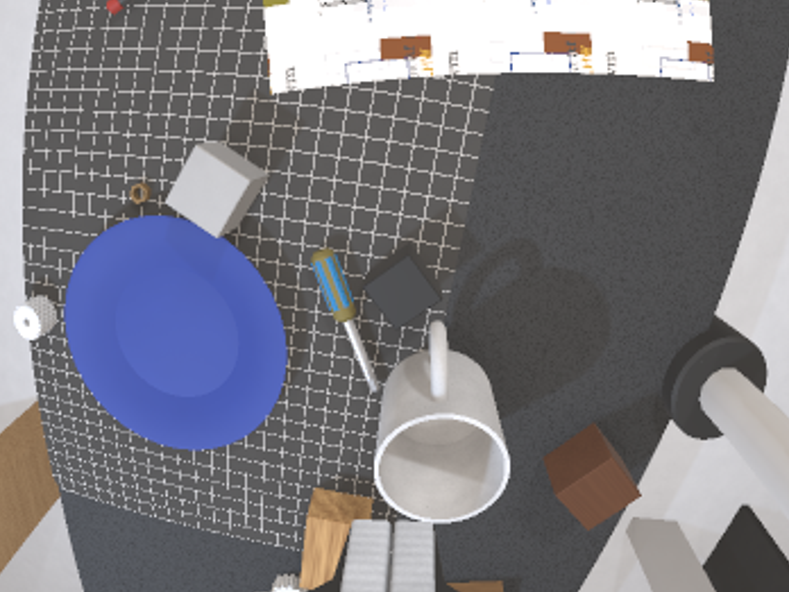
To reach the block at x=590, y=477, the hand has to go right.
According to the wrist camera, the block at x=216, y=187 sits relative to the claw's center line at 7.3 centimetres up.
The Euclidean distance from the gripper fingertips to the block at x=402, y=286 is 21.4 centimetres.
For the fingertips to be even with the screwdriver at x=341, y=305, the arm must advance 23.3 centimetres.
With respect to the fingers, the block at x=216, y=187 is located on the left.
